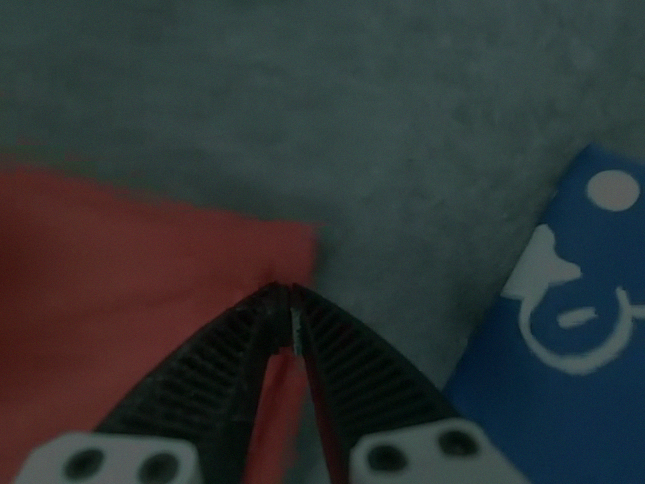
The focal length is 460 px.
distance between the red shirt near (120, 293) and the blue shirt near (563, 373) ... 12.4 cm
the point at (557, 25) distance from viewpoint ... 11.8 cm
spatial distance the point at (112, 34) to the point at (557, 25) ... 11.4 cm
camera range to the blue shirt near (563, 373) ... 12.5 cm
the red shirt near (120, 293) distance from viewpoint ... 12.9 cm
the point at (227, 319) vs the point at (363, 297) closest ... the point at (227, 319)
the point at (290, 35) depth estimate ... 11.7 cm
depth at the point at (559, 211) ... 12.3 cm
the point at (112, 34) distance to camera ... 11.6 cm
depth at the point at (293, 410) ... 14.9 cm
